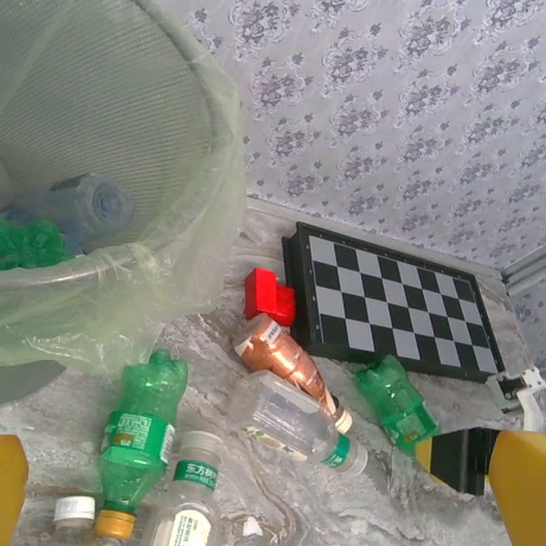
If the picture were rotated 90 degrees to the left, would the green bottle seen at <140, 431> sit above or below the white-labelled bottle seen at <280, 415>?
Below

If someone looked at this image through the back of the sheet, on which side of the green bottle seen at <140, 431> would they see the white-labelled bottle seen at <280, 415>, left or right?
Left

